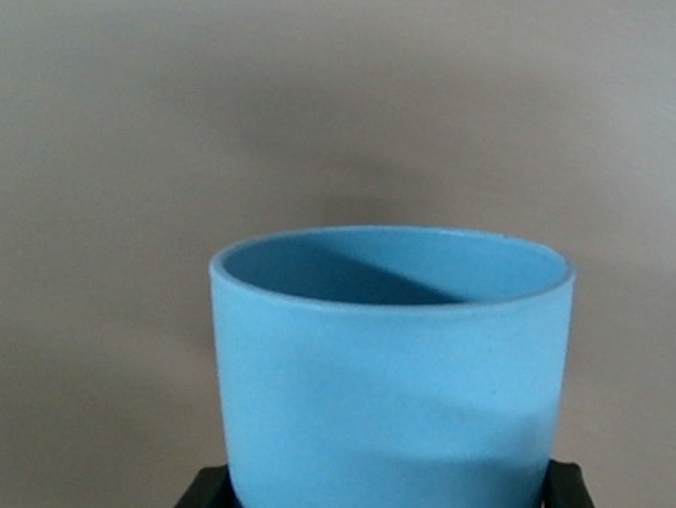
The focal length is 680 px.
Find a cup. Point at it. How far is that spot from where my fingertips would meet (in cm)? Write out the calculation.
Where the fingertips would meet: pixel (390, 489), depth ≈ 16.4 cm
Cup: pixel (389, 354), depth ≈ 11.2 cm
Ahead = object depth - fingertip depth = 11.2 - 16.4 = -5.2 cm
Right of the fingertips ≈ 0.3 cm
Down from the fingertips ≈ -4.1 cm
Total distance = √(ahead² + right² + down²) = √((-5.2)² + 0.3² + (-4.1)²) = 6.6 cm
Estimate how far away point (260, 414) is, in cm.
12.4
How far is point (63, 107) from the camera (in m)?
0.282
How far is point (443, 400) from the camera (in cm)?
11.7
